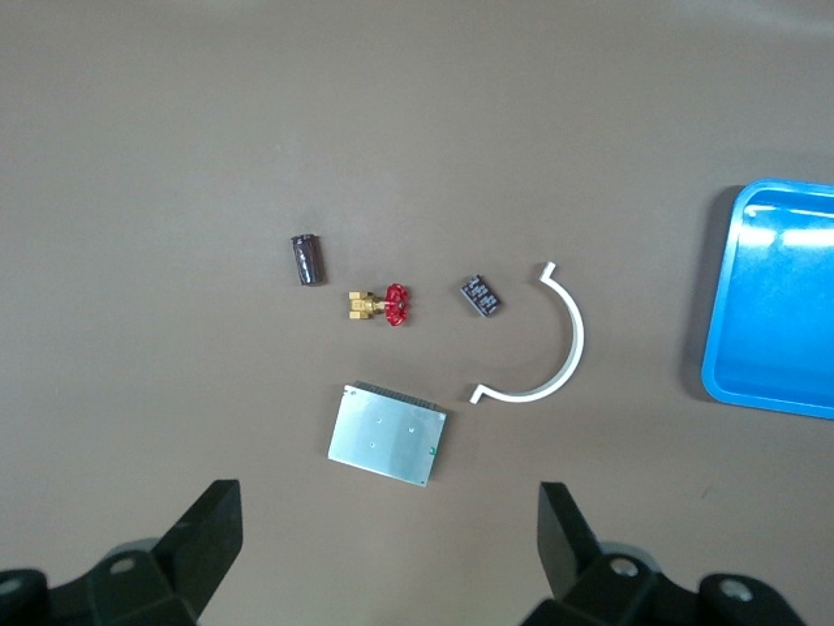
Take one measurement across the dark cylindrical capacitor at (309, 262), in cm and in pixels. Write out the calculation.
True size ≈ 6.3 cm
Edges: (304, 235), (314, 285)
Size in pixels = √((314 - 304)² + (285 - 235)²) = 51 px
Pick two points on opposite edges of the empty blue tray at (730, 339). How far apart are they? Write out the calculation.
True size ≈ 26.5 cm
Edges: (766, 180), (766, 408)
Size in pixels = 408 - 180 = 228 px
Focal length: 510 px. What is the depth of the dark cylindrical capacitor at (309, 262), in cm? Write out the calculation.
Depth = focal length · true size / size in pixels = 510 · 6.3 / 51 = 63.0 cm
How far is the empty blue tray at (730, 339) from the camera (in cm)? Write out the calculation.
Depth = focal length · true size / size in pixels = 510 · 26.5 / 228 = 59.3 cm
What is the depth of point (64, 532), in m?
0.717
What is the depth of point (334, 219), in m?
0.648
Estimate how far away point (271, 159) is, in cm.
64.8
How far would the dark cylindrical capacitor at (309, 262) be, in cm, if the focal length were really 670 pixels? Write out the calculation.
Depth = focal length · true size / size in pixels = 670 · 6.3 / 51 = 82.8 cm
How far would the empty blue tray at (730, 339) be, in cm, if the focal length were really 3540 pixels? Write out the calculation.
Depth = focal length · true size / size in pixels = 3540 · 26.5 / 228 = 411.4 cm
